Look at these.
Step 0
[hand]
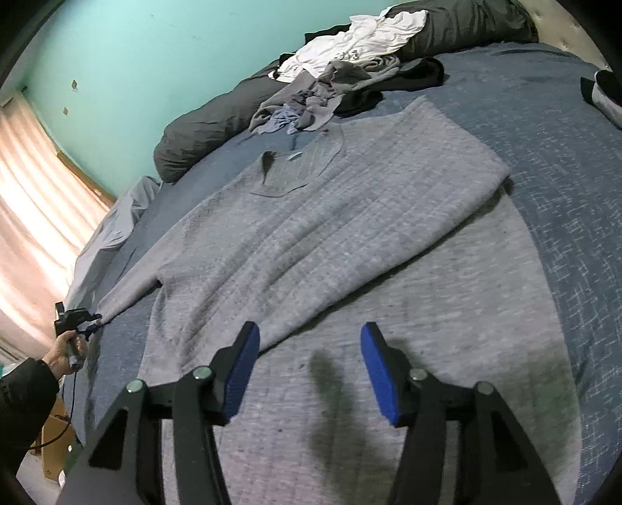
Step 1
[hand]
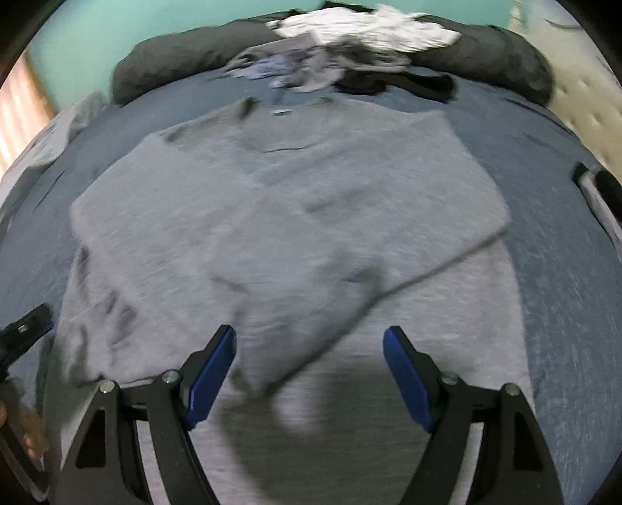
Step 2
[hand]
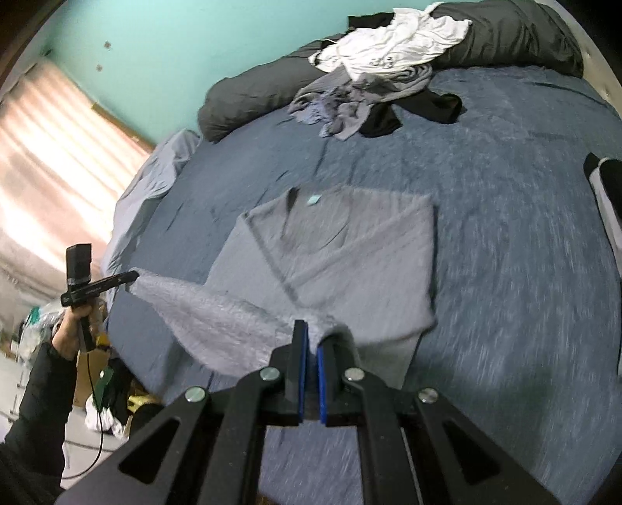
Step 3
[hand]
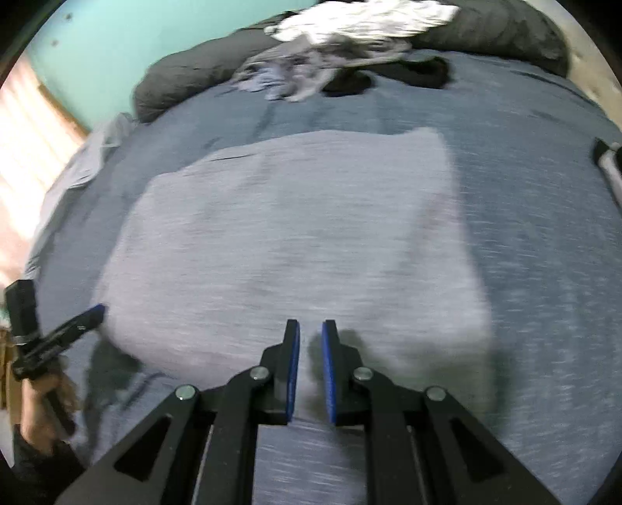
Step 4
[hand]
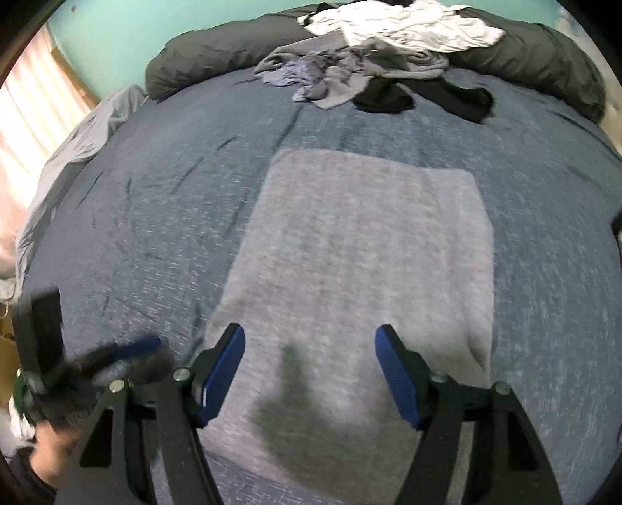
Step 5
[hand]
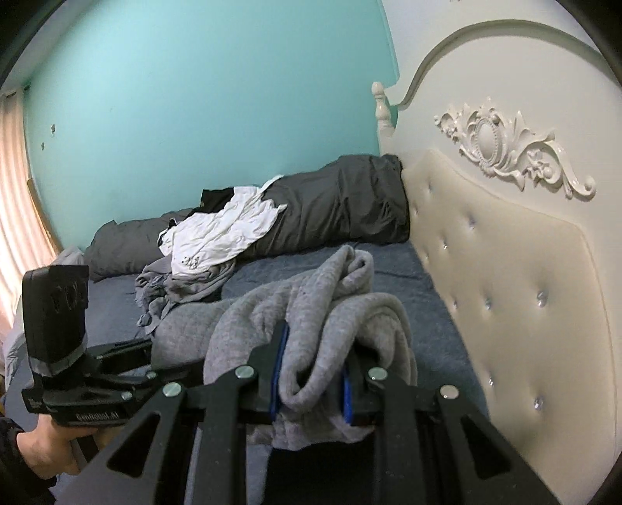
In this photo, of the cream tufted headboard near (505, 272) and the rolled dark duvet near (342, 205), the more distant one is the rolled dark duvet.
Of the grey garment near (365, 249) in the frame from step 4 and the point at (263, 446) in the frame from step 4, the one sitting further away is the grey garment near (365, 249) in the frame from step 4.
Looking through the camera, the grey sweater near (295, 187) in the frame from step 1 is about 193mm away.
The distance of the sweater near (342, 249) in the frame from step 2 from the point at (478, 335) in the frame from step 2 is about 244mm.
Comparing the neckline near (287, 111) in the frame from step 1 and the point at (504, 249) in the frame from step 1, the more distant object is the neckline near (287, 111) in the frame from step 1.
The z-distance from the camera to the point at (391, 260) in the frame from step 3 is 176mm.
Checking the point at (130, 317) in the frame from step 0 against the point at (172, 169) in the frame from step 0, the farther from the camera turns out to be the point at (172, 169) in the frame from step 0.
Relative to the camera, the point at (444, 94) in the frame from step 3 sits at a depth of 330mm.
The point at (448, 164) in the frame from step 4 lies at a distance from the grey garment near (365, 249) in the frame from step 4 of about 197mm.
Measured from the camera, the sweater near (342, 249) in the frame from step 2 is 382mm away.
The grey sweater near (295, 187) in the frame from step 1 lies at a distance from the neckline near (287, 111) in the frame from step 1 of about 203mm.
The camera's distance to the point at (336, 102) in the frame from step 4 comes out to 373mm.
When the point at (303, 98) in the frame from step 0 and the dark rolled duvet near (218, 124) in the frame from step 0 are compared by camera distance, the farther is the dark rolled duvet near (218, 124) in the frame from step 0.
